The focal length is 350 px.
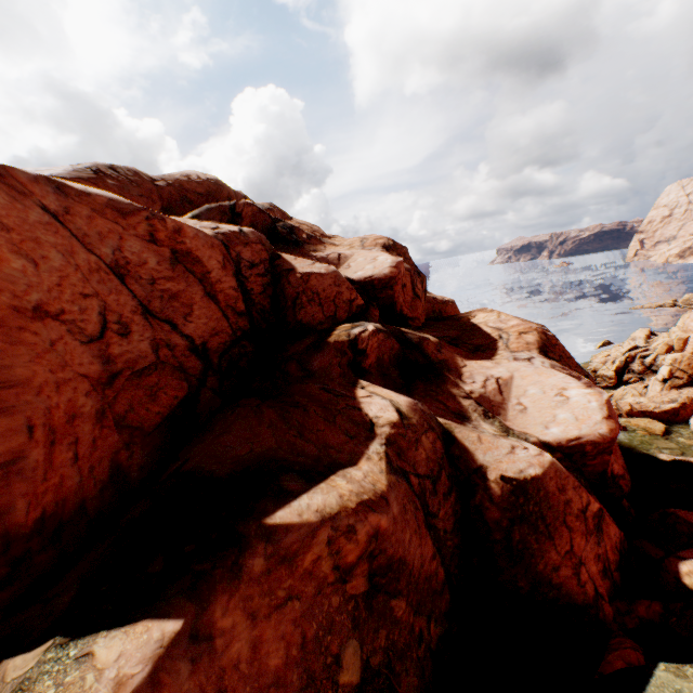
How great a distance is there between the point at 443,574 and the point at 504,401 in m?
10.1

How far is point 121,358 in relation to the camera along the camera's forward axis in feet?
42.3

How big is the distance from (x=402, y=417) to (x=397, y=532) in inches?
203

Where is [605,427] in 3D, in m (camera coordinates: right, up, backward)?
(12.26, -3.81, -16.38)

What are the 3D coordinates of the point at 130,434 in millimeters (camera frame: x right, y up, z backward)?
(-7364, -3008, -11812)

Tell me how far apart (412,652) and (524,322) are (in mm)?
23214

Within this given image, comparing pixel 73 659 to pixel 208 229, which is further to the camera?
pixel 208 229

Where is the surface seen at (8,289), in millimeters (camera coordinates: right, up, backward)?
(-9598, 1612, -9828)

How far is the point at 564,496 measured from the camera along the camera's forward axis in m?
13.9

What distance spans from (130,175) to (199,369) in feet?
63.6

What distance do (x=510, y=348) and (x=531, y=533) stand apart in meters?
12.9

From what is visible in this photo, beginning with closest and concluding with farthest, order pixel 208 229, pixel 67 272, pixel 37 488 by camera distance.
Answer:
1. pixel 37 488
2. pixel 67 272
3. pixel 208 229

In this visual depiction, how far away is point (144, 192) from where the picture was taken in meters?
25.9

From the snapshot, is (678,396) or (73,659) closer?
(73,659)

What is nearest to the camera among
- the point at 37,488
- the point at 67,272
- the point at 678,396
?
the point at 37,488

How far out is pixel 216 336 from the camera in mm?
18172

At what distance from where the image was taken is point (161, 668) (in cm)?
504

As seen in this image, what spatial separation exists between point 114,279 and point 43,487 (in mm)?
8190

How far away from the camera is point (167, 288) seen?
16.0 metres

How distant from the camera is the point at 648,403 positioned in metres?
35.7

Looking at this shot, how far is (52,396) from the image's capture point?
961 centimetres

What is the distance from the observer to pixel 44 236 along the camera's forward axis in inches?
456
